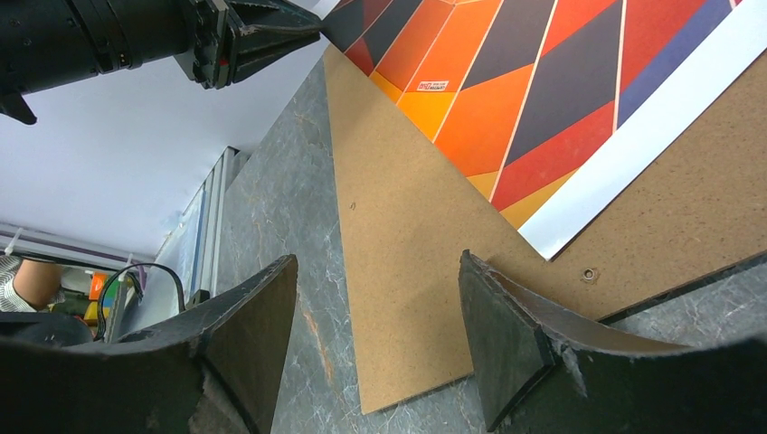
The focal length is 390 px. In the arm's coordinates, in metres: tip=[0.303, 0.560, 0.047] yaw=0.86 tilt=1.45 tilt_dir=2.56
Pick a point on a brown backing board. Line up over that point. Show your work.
Brown backing board: pixel (680, 226)
Where the gripper would land: (433, 283)
Error right in the image ≈ 0.090 m
Error up in the image ≈ -0.008 m (as if seen from straight overhead; perspective puts the point's pixel above the landing spot)
Image right, in the arm's axes = (cos(yaw), sin(yaw)) = (cos(0.86), sin(0.86)) = (0.652, 0.758)
Image up, in the arm's axes = (-sin(yaw), cos(yaw)) = (-0.758, 0.652)
Move = error right × image right + error up × image up = 0.090 × (0.652, 0.758) + (-0.008) × (-0.758, 0.652) = (0.065, 0.063) m
New position = tip + move = (0.303, 0.560) + (0.065, 0.063) = (0.368, 0.623) m
Distance to move = √(0.065² + 0.063²) = 0.091 m
Lined up before the move (within 0.02 m)? 0.091 ≥ 0.02, so no
